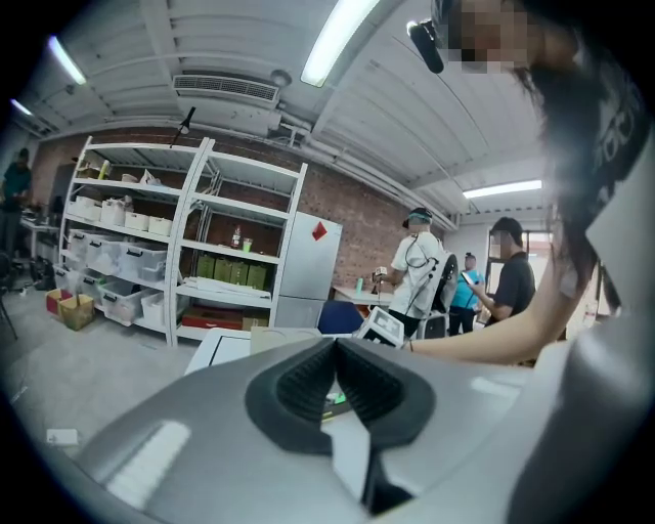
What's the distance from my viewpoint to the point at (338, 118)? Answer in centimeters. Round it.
154 cm.
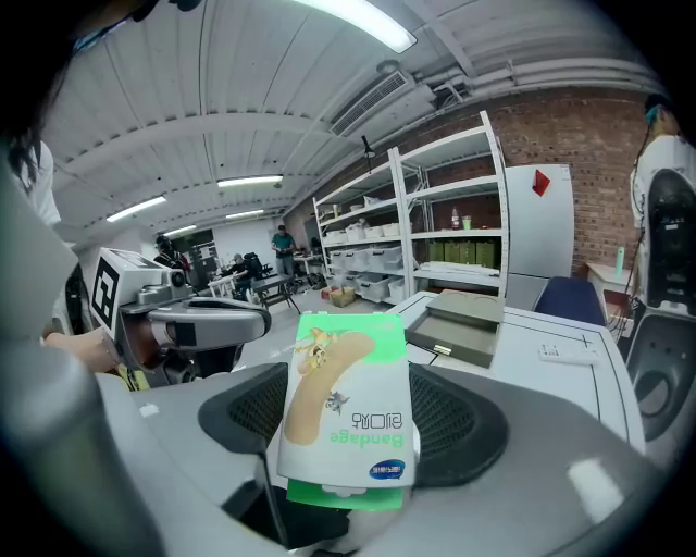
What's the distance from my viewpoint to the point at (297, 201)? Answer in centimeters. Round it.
490 cm.
